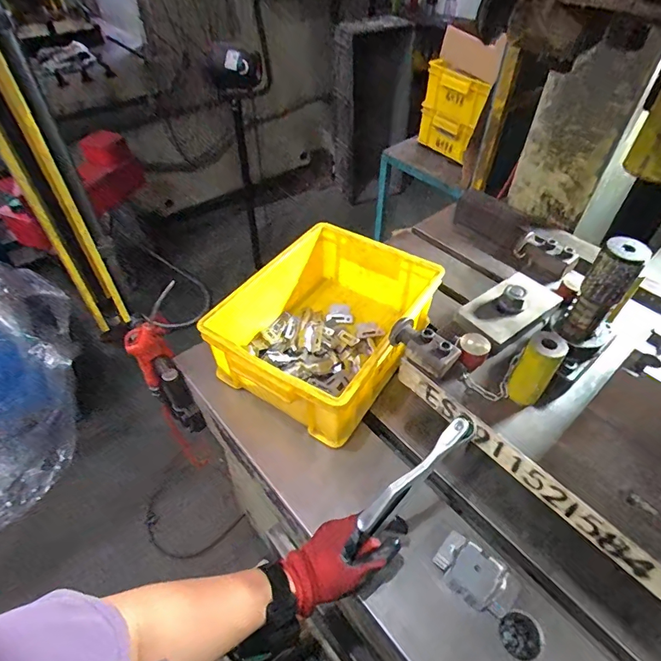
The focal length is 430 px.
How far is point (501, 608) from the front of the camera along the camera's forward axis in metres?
0.472

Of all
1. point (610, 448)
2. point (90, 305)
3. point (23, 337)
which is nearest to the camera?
point (610, 448)

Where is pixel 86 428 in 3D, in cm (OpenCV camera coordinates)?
(-100.6, 40.2, 175.7)

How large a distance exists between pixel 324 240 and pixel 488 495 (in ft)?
1.711

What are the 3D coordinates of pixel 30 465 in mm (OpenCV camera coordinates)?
(-1186, 533, 1687)

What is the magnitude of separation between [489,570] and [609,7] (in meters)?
0.545

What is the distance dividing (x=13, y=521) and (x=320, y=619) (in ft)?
4.847

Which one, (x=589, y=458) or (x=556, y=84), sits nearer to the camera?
(x=589, y=458)

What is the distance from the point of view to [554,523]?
1.836ft

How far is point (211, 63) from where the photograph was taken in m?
2.092

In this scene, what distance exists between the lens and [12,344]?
1.402m

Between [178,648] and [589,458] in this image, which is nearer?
[178,648]

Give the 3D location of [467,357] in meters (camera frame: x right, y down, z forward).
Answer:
(0.181, 0.036, 0.566)

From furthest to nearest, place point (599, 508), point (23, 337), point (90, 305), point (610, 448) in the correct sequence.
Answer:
point (23, 337)
point (90, 305)
point (610, 448)
point (599, 508)

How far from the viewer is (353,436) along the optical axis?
64.6cm

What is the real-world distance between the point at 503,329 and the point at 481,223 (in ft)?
1.655

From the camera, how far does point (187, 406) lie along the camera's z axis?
2.638ft

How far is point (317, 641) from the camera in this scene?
0.595 metres

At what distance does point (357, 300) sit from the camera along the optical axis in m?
0.842

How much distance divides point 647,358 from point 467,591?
333 mm

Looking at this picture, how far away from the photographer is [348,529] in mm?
493

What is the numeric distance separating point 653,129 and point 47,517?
78.43 inches

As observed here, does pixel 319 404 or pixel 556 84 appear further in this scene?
pixel 556 84
